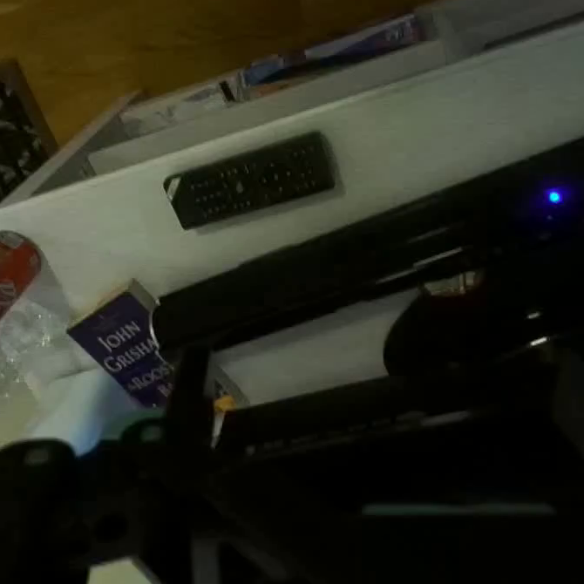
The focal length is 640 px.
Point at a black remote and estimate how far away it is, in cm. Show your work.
Pixel: (251, 180)
Edges: (172, 208), (333, 157)
Apparent size = sqrt((333 - 172)^2 + (208 - 157)^2) = 169 px
Physical size: about 16.6 cm
Depth = focal length * physical size / apparent size = 640 * 16.6 / 169 = 62.9 cm
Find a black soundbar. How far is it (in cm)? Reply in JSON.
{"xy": [316, 277], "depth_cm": 60.7}
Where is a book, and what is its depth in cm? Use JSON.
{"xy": [120, 342], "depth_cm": 74.0}
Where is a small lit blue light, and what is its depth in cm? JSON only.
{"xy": [554, 197], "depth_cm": 52.9}
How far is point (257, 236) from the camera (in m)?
0.67
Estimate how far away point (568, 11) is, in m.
0.87
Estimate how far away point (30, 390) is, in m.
0.88
